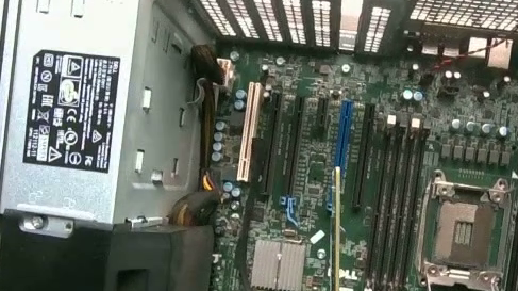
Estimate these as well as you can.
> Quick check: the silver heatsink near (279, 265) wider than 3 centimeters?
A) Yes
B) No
A
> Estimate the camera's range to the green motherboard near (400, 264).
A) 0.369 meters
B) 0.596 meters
A
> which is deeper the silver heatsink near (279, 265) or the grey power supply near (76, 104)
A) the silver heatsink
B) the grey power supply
A
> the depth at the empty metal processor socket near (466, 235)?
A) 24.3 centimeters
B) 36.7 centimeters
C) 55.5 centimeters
B
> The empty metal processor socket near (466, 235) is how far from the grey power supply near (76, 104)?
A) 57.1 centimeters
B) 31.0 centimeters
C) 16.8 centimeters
B
